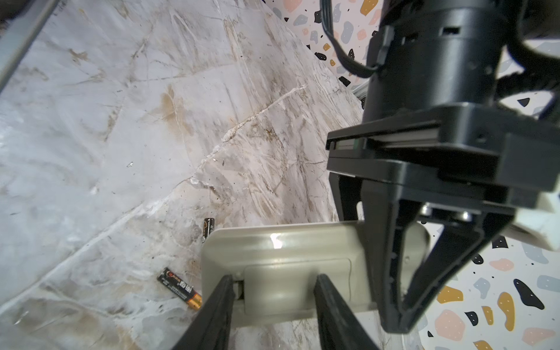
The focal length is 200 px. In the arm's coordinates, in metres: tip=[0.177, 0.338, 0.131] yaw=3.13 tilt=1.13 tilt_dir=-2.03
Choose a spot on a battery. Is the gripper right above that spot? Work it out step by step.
Battery: at (176, 285)
Spot straight below the gripper: (271, 285)
Error right in the picture: about -0.009 m
Error up in the picture: about 0.001 m
Picture right, in the arm's axes = (cos(yaw), sin(yaw)) = (cos(3.13), sin(3.13)) = (-1.000, 0.012)
Picture up, in the arm's axes = (-sin(yaw), cos(yaw)) = (-0.012, -1.000)
Move = error right * picture right + error up * picture up = -0.009 * (-1.000, 0.012) + 0.001 * (-0.012, -1.000) = (0.009, -0.001) m
Target = tip + move = (0.177, 0.338) + (0.009, -0.001) = (0.186, 0.337) m
Length of the move = sqrt(0.009^2 + (-0.001)^2) = 0.009 m
Lined up (within 0.02 m)? 0.009 < 0.02, so yes
